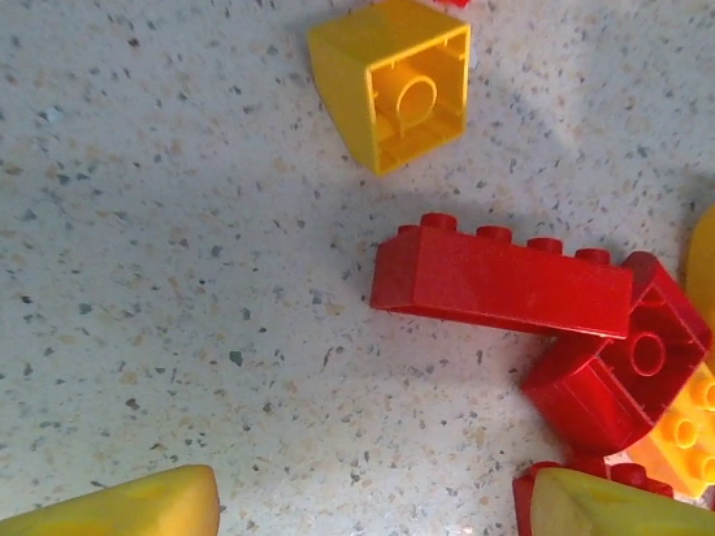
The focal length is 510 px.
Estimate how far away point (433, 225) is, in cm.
12.6
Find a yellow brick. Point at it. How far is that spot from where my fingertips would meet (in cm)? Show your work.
Where the fingertips would meet: at (373, 495), depth ≈ 9.3 cm
Yellow brick: at (390, 59), depth ≈ 11.8 cm
Ahead = object depth − fingertip depth = 11.8 − 9.3 = 2.5 cm
Right of the fingertips ≈ 0.4 cm
Down from the fingertips ≈ -9.2 cm
Distance = √(ahead² + right² + down²) = √(2.5² + 0.4² + (-9.2)²) = 9.5 cm
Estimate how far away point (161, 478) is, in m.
0.08
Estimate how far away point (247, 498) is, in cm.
13.5
